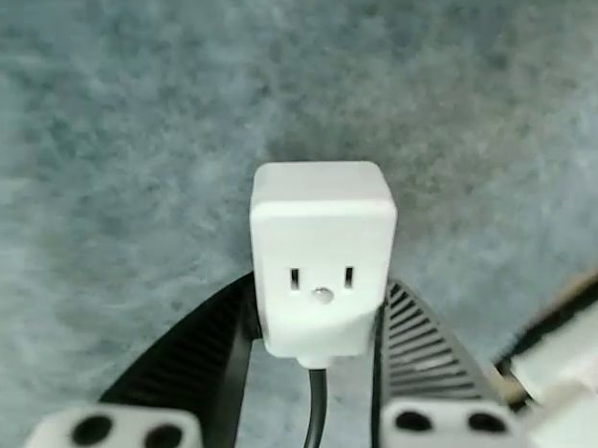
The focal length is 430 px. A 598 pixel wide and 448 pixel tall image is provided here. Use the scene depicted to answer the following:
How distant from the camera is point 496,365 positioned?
18.5 cm

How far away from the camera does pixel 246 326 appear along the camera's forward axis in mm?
109

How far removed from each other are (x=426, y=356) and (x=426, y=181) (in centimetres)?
5.0

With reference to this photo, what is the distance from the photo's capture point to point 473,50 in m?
0.101

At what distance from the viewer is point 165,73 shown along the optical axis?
0.287 ft

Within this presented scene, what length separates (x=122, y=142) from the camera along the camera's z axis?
3.68 inches

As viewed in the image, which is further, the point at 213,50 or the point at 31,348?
the point at 31,348

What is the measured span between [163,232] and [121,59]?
0.138 feet

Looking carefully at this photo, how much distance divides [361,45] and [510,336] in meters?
0.138

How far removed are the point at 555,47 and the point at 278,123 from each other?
0.070 m

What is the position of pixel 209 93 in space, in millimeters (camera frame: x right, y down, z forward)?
(-19, -28, 92)

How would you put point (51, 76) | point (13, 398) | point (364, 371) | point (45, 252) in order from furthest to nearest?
point (364, 371)
point (13, 398)
point (45, 252)
point (51, 76)

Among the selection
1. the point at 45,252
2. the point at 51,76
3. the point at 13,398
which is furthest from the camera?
the point at 13,398

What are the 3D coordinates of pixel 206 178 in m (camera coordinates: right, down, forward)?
(-0.022, -0.011, 0.103)

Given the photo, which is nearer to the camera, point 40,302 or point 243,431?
point 40,302

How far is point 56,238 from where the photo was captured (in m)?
0.103

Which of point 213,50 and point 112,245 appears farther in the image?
point 112,245

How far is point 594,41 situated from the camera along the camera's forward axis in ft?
0.353

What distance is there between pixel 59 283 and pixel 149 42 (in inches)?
2.58

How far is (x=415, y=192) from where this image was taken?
0.122 meters

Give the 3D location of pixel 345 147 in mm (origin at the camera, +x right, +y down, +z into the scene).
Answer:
(12, -19, 108)

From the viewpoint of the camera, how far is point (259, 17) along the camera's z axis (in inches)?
3.38

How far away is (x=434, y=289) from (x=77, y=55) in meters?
0.123
